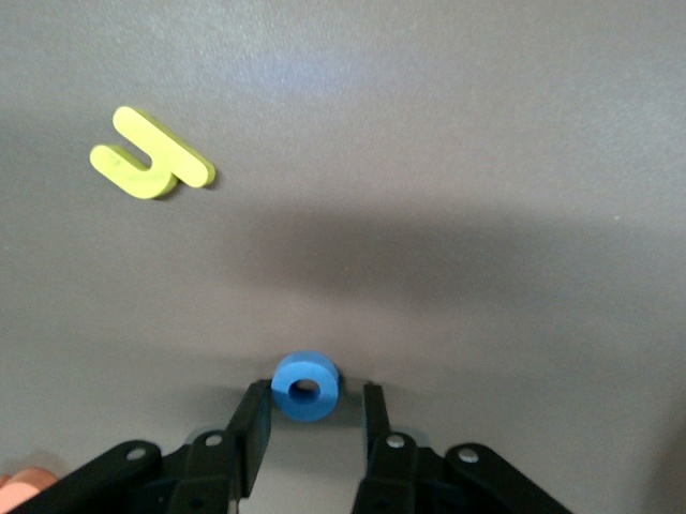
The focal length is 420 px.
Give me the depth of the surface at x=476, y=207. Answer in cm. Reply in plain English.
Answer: 14.1 centimetres or so.
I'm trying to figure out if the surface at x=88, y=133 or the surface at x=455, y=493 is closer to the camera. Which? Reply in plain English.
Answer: Closer: the surface at x=455, y=493
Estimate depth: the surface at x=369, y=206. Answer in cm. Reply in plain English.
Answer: 14.1 centimetres or so.
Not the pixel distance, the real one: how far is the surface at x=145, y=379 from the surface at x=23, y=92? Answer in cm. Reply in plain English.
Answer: Just about 10.7 centimetres.
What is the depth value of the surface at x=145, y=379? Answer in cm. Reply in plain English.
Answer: 15.8 centimetres or so.
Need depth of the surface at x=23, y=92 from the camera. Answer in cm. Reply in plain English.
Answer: 13.3 centimetres, roughly.
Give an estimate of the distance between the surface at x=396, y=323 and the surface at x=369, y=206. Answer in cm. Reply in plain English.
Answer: About 4.4 centimetres, straight-line.
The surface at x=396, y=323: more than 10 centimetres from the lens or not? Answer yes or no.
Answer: Yes.
